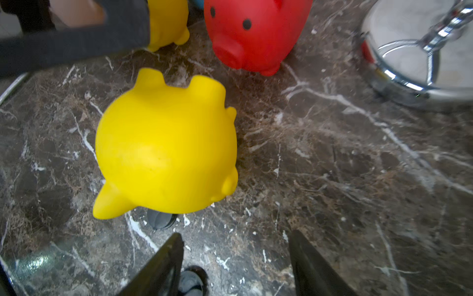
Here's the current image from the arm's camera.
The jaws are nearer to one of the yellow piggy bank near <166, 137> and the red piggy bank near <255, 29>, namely the yellow piggy bank.
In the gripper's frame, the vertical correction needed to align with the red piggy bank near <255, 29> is 0.109 m up.
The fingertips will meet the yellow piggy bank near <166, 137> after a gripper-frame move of 0.044 m left, 0.047 m up and 0.033 m forward.
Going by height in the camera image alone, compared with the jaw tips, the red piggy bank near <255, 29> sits higher.
